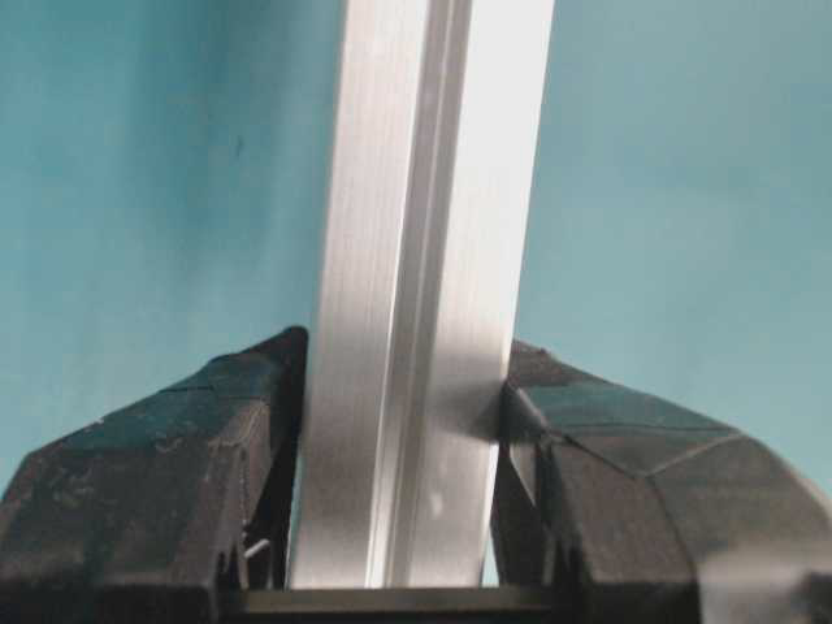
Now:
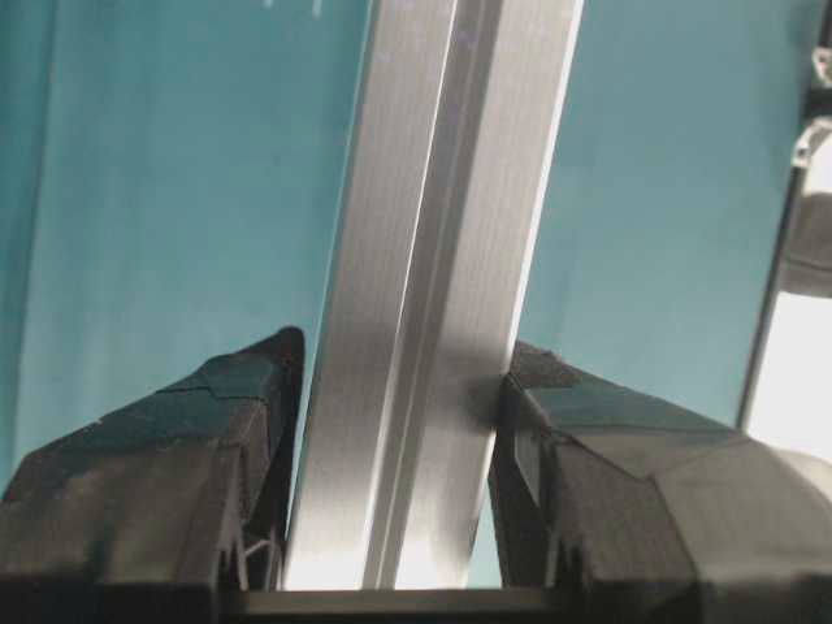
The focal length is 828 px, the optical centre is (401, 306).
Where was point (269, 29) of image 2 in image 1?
out of view
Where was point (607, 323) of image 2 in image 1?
[725, 405]
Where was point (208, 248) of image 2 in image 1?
[107, 261]
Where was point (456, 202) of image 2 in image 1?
moved
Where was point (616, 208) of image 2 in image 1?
[752, 232]
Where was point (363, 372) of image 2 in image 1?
moved
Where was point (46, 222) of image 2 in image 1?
out of view
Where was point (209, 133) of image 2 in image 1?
[117, 70]
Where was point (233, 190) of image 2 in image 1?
[152, 167]
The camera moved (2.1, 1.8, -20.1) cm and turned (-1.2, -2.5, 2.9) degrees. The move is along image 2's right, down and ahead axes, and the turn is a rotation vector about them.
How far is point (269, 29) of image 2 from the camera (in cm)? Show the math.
Same point in image 1: out of view, so can't triangulate
Depth ≈ 50.3 cm
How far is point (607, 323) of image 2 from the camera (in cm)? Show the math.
Same point in image 1: (725, 405)
Lens distortion: small
With the camera's turn undone = (725, 405) rotated by (1.2, 2.5, -2.9) degrees = (771, 371)
Shift in x = 771 - 607 = 164 px
Pixels from centre = 771 - 401 = 370 px
Depth = (focal length * move right - pixels from centre * move ahead) / shift = (828 * 2.1 - 370 * (-20.1)) / 164 = (1738.8 - (-7437)) / 164 = 9175.8 / 164 = 55.9 cm
